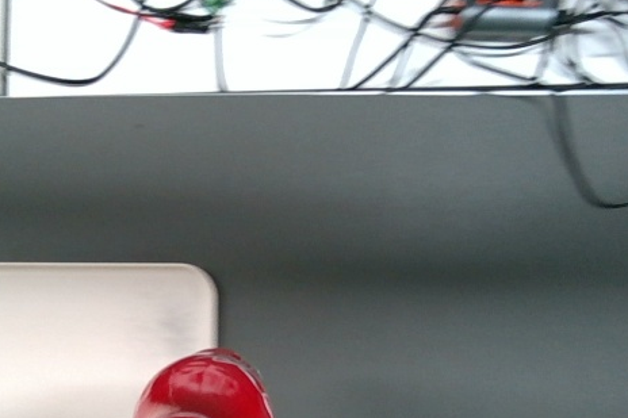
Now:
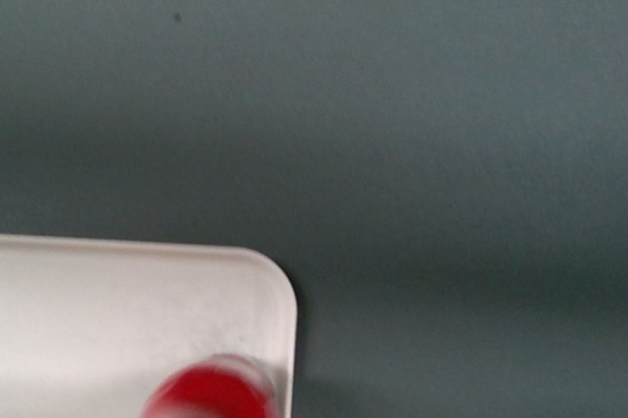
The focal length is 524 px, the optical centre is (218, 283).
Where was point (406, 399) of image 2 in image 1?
[283, 345]
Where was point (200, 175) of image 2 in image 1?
[158, 221]
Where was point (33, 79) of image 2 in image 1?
[53, 167]
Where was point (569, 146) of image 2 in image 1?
[369, 193]
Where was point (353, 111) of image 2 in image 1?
[245, 179]
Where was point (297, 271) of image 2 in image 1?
[219, 275]
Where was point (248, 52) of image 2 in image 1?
[182, 145]
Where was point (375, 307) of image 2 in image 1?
[263, 293]
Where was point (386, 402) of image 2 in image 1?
[271, 347]
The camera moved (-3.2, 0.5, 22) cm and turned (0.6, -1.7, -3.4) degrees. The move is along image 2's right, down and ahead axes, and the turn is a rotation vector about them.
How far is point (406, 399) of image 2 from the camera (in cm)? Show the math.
Same point in image 1: (283, 345)
Lens distortion: small
Corrected for the turn = (283, 345) rotated by (-0.6, 1.7, 3.4) degrees = (295, 355)
Parallax in x = 295 - 406 = -111 px
Pixels from centre = 295 - 218 = 77 px
Depth = (focal length * move right - pixels from centre * move ahead) / parallax = (524 * (-3.2) - 77 * 22) / (-111) = (-1676.8 - 1694) / (-111) = -3370.8 / (-111) = 30.4 cm
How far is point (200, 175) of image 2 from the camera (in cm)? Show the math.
Same point in image 1: (158, 221)
Lens distortion: small
Corrected for the turn = (158, 221) rotated by (-0.6, 1.7, 3.4) degrees = (177, 224)
Parallax in y = 224 - 175 = 49 px
Pixels from centre = 224 - 283 = -59 px
Depth = (focal length * move down - pixels from centre * move ahead) / parallax = (524 * 0.5 - (-59) * 22) / 49 = (262 - (-1298)) / 49 = 1560 / 49 = 31.8 cm
